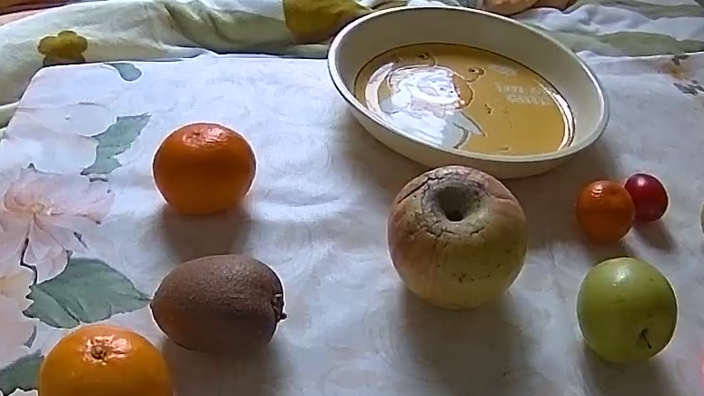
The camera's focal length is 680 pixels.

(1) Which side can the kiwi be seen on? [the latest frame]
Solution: left
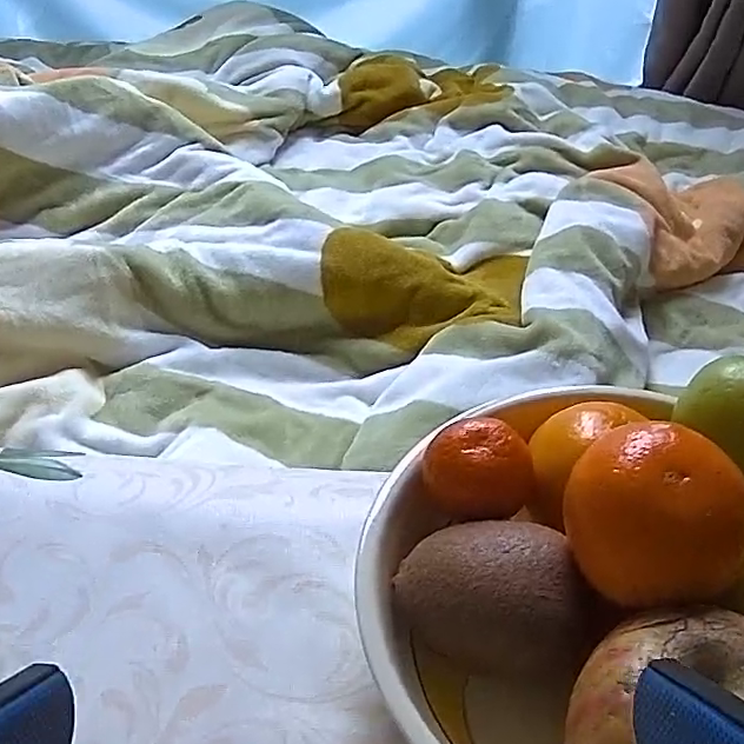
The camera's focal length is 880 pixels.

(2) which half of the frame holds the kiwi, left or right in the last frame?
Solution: right
